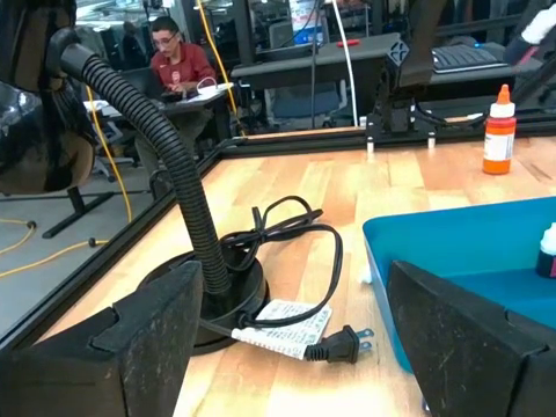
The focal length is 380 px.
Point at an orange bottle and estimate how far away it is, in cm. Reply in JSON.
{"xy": [502, 122], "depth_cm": 50.3}
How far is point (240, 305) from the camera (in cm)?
32.0
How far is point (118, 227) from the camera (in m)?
2.80
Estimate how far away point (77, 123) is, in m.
0.32
